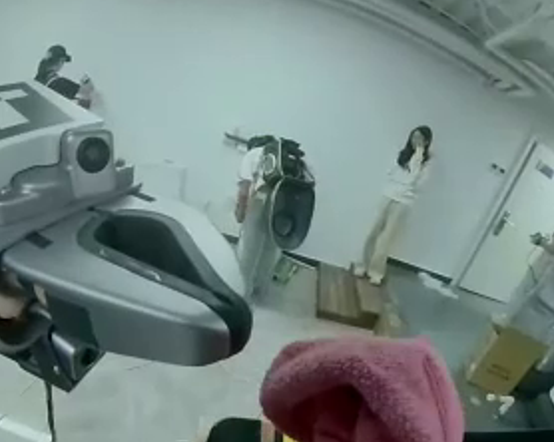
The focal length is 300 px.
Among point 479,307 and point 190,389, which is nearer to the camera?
point 190,389

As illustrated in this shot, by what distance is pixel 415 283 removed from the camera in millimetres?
3059

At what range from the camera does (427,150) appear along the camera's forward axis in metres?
2.618

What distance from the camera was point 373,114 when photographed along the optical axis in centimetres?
290.9

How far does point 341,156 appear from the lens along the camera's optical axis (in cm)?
305.1

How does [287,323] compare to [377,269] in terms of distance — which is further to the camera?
[377,269]

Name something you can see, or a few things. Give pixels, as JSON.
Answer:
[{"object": "pink cloth", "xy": [361, 397]}]

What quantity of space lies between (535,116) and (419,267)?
2.234 m

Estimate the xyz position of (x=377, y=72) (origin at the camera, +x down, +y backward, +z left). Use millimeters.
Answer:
(-1455, -2809, -847)

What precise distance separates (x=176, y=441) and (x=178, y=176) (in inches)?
92.43

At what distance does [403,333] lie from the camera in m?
2.038

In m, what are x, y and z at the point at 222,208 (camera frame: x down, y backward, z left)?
(-0.137, -3.345, 0.560)

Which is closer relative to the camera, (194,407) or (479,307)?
(194,407)

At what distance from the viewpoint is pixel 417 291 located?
113.80 inches

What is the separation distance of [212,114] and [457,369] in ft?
10.301

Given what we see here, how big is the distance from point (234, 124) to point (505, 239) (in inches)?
129.17

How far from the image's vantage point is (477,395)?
1414 millimetres

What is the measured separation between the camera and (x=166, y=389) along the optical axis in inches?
63.49
